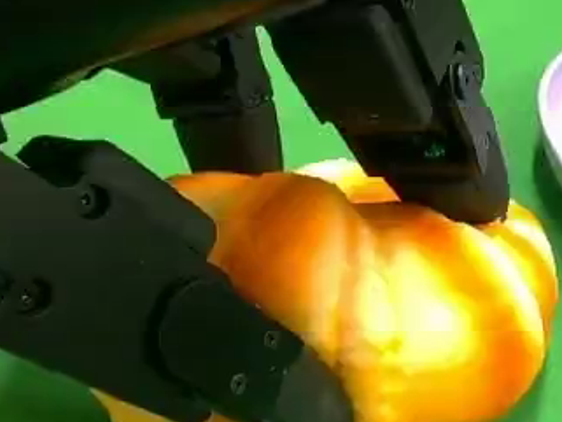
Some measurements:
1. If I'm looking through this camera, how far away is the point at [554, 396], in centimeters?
16.1 centimeters.
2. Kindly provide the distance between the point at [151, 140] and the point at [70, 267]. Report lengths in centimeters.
15.4 centimeters.
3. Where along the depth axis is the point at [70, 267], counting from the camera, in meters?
0.087 meters.
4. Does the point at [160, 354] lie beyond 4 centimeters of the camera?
Yes.
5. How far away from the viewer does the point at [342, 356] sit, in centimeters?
12.1 centimeters.
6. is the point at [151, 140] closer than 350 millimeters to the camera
Yes.
